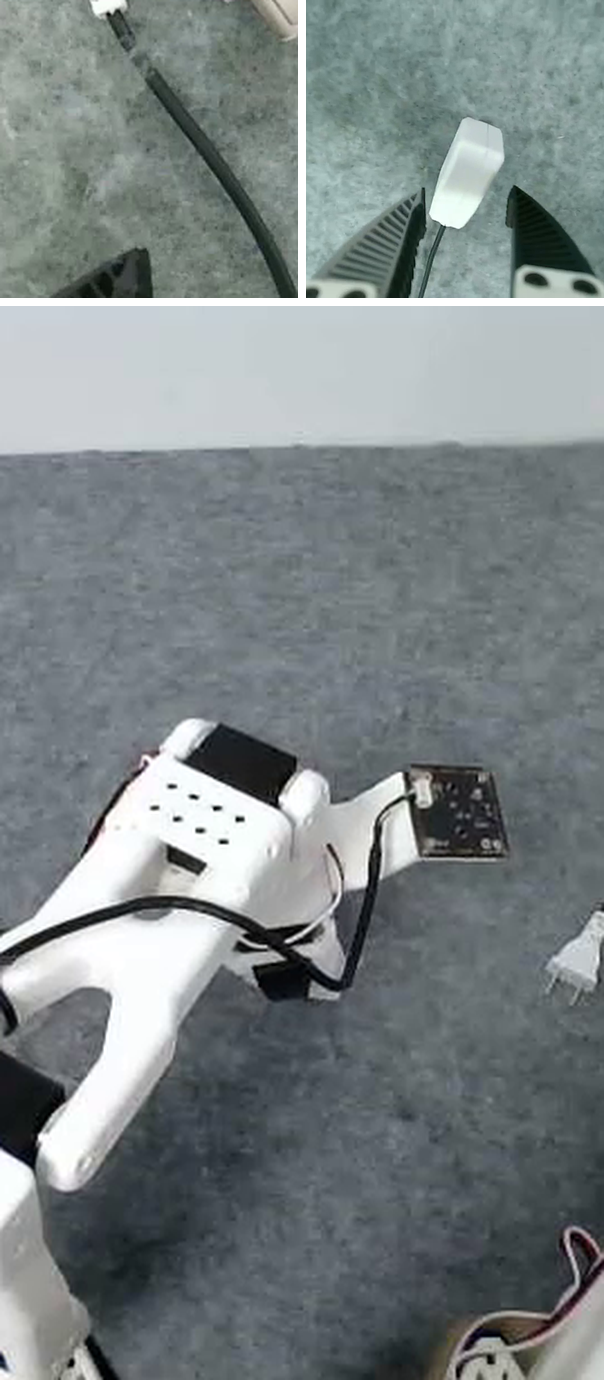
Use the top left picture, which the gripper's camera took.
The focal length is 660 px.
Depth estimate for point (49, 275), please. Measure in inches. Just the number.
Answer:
5.1
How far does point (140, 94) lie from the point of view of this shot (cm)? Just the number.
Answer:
13.9
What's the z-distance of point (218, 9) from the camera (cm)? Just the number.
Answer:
14.4
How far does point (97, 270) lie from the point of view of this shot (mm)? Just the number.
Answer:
112
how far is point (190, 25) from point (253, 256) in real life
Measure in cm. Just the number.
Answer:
5.1
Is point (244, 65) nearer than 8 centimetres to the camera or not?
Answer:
No.
